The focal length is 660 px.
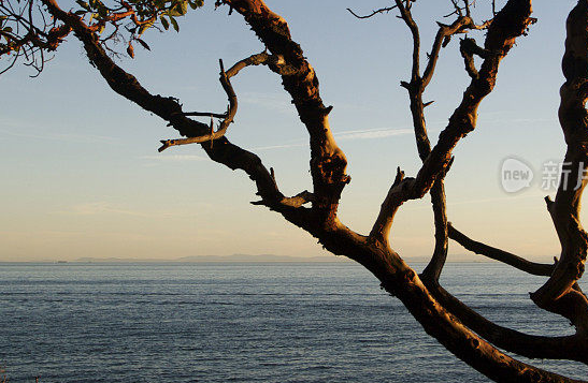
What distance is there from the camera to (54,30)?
17.2ft

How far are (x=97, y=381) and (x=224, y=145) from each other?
29296mm

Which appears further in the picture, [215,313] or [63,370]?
[215,313]

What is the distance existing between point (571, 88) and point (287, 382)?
26.6 m

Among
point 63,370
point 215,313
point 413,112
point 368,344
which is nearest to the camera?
point 413,112

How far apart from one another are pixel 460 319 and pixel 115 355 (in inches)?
1439

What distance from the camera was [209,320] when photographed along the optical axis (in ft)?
198

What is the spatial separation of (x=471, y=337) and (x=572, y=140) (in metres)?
1.76

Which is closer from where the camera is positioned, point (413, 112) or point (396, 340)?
point (413, 112)

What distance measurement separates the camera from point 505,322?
192 ft

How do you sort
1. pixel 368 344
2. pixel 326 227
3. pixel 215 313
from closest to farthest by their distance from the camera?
pixel 326 227
pixel 368 344
pixel 215 313

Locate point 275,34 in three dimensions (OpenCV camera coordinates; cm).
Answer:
(-12, -104, 433)

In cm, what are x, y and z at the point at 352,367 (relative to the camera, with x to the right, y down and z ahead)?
(297, 900, 3380)

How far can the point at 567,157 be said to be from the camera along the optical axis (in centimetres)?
521

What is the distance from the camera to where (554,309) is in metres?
5.60

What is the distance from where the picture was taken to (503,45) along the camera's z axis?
201 inches

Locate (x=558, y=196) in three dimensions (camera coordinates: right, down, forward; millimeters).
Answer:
(2100, 43, 5181)

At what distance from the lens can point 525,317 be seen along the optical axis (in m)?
63.2

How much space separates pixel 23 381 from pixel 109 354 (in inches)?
327

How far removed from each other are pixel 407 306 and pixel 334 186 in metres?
1.23

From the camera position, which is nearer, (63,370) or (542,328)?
(63,370)

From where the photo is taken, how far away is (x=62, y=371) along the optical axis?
33.7 m

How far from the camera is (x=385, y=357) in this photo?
3717cm
